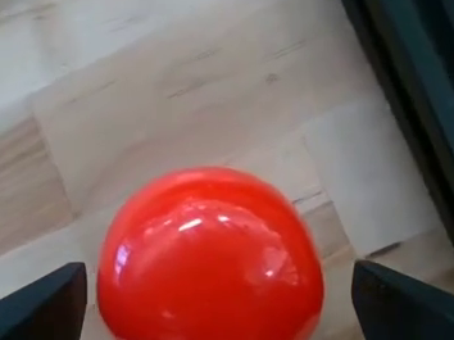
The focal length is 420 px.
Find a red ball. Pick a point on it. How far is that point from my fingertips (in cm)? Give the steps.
Where the fingertips would meet: pixel (223, 281), depth ≈ 10.9 cm
Red ball: pixel (209, 275), depth ≈ 9.1 cm
Forward = object depth - fingertip depth = 9.1 - 10.9 = -1.8 cm
Right of the fingertips ≈ -0.5 cm
Down from the fingertips ≈ -0.4 cm
Straight-line distance = √(forward² + right² + down²) = √((-1.8)² + (-0.5)² + (-0.4)²) = 1.9 cm
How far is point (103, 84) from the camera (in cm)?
13.2
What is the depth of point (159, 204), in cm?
9.6
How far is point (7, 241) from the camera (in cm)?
13.6
